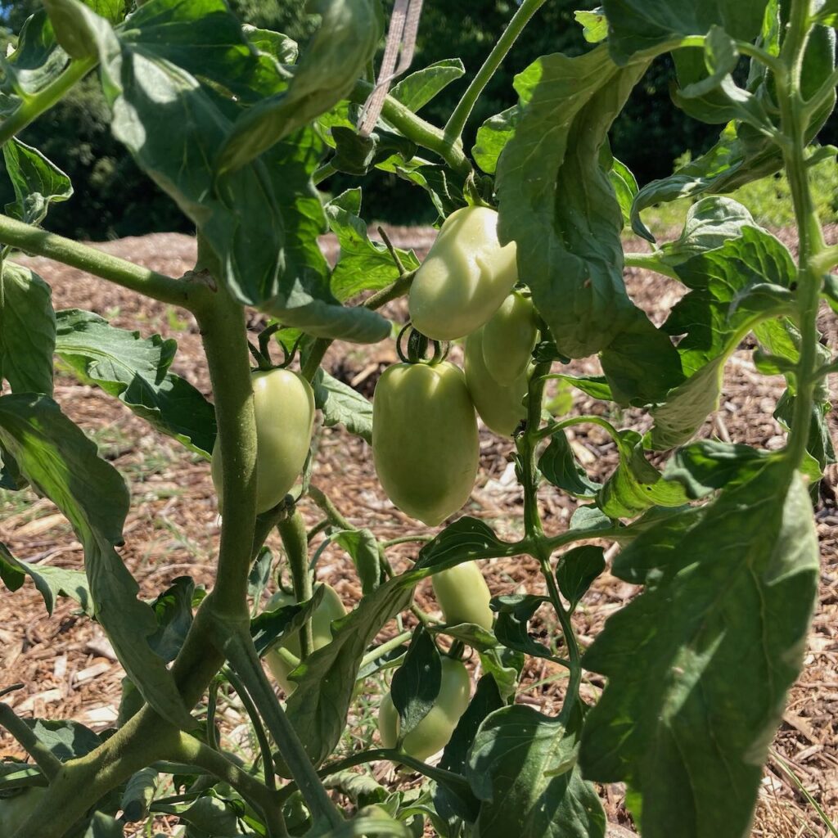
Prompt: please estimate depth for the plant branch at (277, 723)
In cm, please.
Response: roughly 57.5 centimeters

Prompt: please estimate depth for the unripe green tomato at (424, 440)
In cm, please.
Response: roughly 64.2 centimeters

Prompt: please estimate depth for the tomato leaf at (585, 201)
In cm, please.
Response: roughly 56.0 centimeters

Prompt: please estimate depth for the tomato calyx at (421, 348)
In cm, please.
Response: roughly 67.6 centimeters

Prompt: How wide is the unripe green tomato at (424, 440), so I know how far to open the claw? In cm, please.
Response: roughly 4.6 centimeters

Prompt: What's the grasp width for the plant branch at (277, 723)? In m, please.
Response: roughly 0.009 meters

